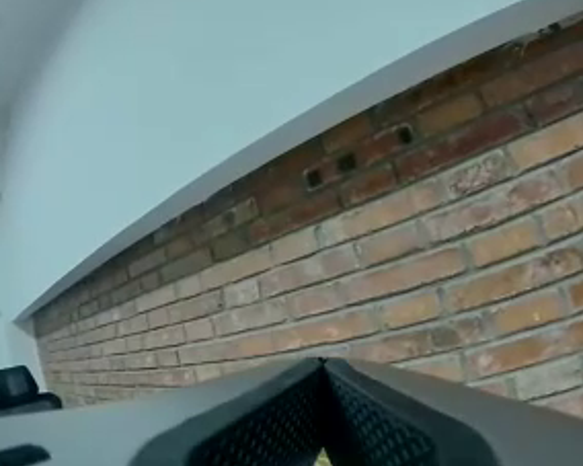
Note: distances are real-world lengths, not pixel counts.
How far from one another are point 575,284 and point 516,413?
1.516 feet

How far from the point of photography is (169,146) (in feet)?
2.116

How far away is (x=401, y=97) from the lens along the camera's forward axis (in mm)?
505

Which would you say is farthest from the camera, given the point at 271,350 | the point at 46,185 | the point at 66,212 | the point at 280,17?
the point at 46,185

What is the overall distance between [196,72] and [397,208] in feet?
1.645

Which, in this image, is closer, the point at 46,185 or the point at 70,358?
the point at 46,185

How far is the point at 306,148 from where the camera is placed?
2.020ft

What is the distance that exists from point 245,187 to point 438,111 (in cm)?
43.9

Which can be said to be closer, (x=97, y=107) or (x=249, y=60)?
(x=249, y=60)

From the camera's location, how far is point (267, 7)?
50.4 cm

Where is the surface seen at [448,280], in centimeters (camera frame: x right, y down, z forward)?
(25.1, 8.0, 46.3)

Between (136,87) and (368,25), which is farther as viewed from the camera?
(136,87)

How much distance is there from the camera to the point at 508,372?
403 millimetres

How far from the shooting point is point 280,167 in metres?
0.652

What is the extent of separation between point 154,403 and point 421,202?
492 millimetres

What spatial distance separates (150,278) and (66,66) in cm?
110.3

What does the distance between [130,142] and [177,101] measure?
0.203 metres

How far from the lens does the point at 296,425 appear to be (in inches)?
3.75

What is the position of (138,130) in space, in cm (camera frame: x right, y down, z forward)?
(-38.8, -25.0, 72.7)

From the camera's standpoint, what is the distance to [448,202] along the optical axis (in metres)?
0.464

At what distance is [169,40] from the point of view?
0.681 m

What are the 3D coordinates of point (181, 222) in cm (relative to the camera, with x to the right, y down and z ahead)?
(-29.8, -2.5, 83.3)

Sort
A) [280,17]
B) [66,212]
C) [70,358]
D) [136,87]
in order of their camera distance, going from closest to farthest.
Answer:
[280,17]
[136,87]
[66,212]
[70,358]
